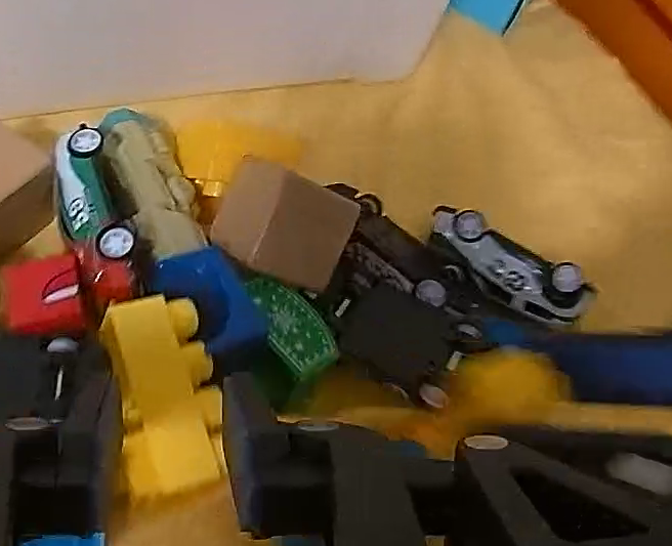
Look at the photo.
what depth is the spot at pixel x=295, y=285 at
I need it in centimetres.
I'd estimate 22.3cm.
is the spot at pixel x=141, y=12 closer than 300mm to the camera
yep
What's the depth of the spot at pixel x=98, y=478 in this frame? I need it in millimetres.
It's roughly 103mm from the lens.
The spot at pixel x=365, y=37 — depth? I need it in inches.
That's 11.9in.
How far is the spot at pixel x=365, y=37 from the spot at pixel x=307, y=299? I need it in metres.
~0.127m
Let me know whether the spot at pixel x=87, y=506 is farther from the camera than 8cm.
yep
